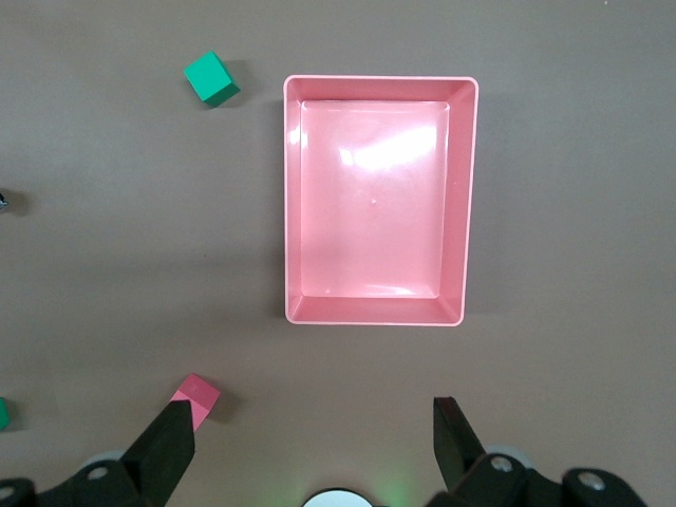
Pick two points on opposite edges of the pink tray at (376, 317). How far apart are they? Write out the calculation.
Actual size ≈ 32.3 cm
Edge pixels: (377, 324), (381, 77)
Size in pixels = √((381 - 377)² + (324 - 77)²) = 247 px
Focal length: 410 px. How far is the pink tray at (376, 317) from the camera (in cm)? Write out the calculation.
Distance from the camera = focal length × actual size / size in pixels = 410 × 32.3 / 247 = 53.6 cm
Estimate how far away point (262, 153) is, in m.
0.61
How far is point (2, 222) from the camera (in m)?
0.64
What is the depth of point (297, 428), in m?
0.70
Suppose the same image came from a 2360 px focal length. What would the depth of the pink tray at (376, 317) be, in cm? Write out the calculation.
Distance from the camera = focal length × actual size / size in pixels = 2360 × 32.3 / 247 = 308.6 cm
